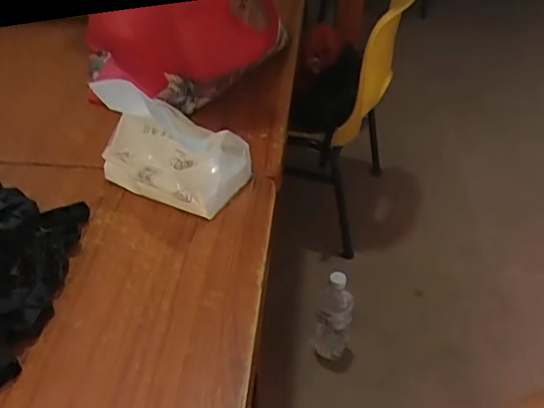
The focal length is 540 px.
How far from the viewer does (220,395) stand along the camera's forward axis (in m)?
0.377

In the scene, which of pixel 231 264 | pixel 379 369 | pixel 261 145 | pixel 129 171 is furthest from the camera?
pixel 379 369

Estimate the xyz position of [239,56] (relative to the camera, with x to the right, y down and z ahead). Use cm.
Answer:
(-4.1, -18.6, 67.4)

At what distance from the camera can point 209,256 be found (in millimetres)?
490

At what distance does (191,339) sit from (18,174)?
0.292m

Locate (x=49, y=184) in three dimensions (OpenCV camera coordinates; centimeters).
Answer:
(-23.0, -2.0, 55.6)

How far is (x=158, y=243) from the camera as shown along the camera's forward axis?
19.52 inches

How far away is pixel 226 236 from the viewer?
20.08 inches

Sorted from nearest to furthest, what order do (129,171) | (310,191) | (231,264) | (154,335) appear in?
1. (154,335)
2. (231,264)
3. (129,171)
4. (310,191)

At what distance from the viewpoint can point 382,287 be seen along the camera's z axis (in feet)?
4.554

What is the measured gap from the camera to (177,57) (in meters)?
0.651

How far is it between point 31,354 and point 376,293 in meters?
1.088

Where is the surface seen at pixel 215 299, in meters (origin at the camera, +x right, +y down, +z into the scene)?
(-0.047, 0.079, 0.447)

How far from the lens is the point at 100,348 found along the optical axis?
0.408 m

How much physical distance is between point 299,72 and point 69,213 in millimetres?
742

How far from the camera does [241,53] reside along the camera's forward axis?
2.188 ft

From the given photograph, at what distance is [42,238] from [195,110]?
0.265m

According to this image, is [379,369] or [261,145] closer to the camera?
[261,145]

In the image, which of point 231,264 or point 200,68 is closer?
point 231,264

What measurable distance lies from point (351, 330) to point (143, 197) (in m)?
0.676

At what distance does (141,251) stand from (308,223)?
0.817m

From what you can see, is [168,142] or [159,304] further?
[168,142]

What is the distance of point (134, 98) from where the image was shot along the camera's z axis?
0.494m
